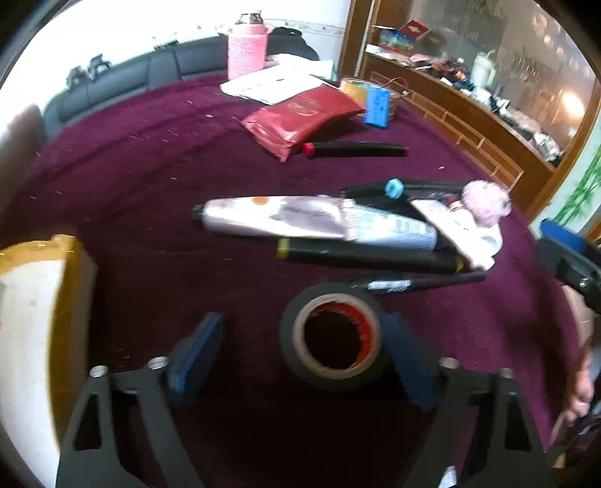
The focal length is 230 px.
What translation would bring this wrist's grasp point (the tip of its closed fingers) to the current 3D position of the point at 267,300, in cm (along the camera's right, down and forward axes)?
(-2.0, -0.8, 0.4)

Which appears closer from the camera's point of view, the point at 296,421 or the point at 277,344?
the point at 296,421

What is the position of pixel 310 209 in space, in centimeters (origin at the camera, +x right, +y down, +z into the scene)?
(0.7, -3.1, 15.8)

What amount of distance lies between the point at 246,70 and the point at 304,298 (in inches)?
18.99

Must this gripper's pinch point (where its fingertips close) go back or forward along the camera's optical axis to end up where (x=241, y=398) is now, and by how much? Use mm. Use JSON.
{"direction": "back", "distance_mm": 30}

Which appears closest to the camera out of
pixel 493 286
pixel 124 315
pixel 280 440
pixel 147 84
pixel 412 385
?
pixel 412 385

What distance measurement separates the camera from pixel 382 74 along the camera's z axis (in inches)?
35.32

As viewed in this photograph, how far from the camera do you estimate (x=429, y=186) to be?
17.6 cm

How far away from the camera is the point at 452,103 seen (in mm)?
635

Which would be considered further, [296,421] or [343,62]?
[343,62]

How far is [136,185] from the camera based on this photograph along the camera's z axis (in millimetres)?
178

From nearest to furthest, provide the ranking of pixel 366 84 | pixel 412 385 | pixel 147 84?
1. pixel 412 385
2. pixel 366 84
3. pixel 147 84

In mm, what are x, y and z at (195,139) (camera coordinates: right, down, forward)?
(-127, -139, 231)

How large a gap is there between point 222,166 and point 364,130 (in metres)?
0.212

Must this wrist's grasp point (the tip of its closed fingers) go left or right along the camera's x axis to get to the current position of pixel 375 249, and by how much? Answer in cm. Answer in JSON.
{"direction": "right", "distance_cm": 5.1}

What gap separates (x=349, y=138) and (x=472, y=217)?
17.9 centimetres

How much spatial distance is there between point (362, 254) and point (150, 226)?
0.161 meters

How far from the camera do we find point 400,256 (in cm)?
15.1

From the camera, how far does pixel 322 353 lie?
120 mm

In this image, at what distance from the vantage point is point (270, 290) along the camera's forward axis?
0.139m

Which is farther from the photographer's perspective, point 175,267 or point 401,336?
point 175,267

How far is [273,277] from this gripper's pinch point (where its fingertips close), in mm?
30

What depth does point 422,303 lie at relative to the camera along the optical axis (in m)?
0.145

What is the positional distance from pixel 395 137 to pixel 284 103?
0.574ft

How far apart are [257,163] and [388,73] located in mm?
1179

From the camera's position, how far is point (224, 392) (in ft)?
0.330

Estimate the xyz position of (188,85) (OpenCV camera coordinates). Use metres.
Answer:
(-0.257, -0.385, 0.372)
